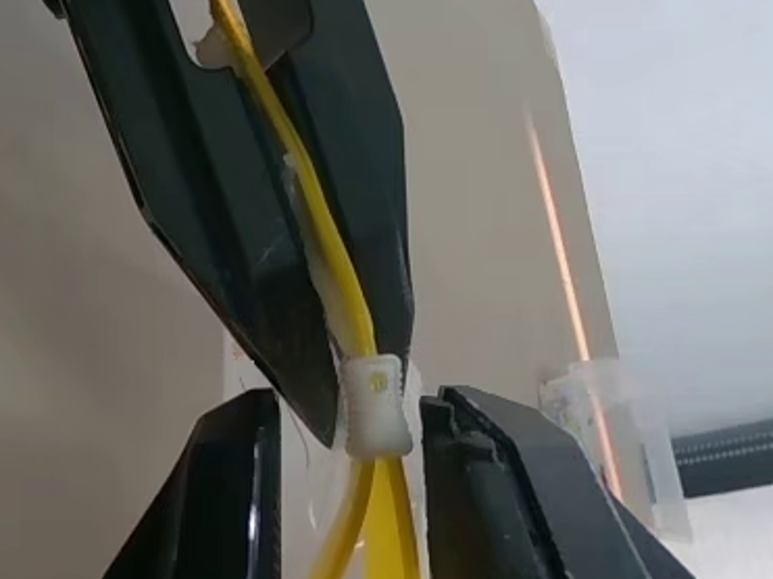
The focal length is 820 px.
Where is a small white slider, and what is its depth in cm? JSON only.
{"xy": [371, 407], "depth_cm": 9.7}
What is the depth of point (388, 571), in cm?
9.7
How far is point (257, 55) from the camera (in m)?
0.108
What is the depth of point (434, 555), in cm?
8.6
